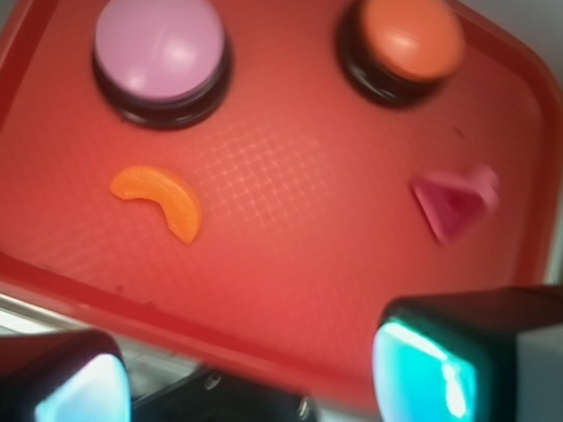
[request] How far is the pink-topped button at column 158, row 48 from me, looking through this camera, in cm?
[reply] Close to 17.6 cm.
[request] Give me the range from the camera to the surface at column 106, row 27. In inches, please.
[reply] Depth: 6.8 in.
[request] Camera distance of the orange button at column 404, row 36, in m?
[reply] Roughly 0.206 m from the viewpoint.
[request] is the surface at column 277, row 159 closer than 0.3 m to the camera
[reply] yes
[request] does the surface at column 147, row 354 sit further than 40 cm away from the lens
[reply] no
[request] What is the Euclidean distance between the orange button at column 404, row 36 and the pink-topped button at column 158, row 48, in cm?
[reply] Roughly 14.3 cm.
